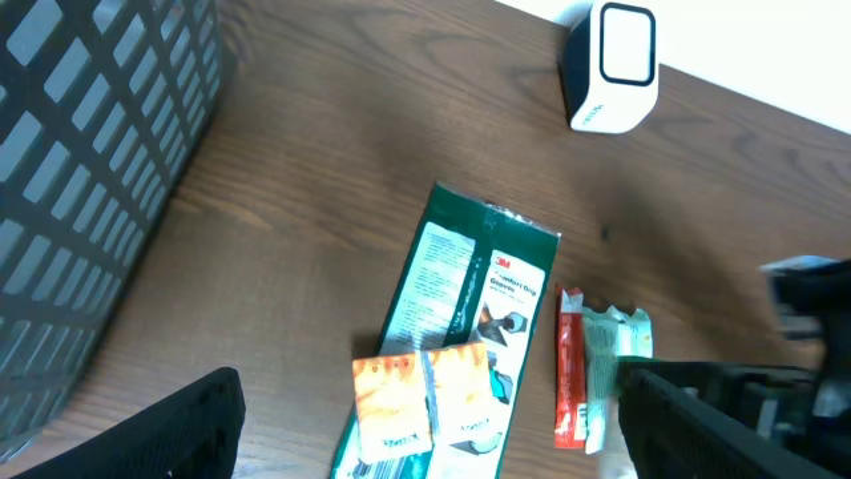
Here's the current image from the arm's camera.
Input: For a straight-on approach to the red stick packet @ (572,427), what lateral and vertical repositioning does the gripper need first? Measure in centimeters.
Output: The move is 13 cm right and 26 cm down.
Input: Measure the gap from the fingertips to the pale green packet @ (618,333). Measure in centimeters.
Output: 37 cm in a straight line.
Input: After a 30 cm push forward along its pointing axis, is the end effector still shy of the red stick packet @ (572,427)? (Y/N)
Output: N
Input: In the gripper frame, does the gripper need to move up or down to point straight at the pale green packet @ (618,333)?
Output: To aim directly at the pale green packet @ (618,333), the end effector must shift, in its own frame, down.
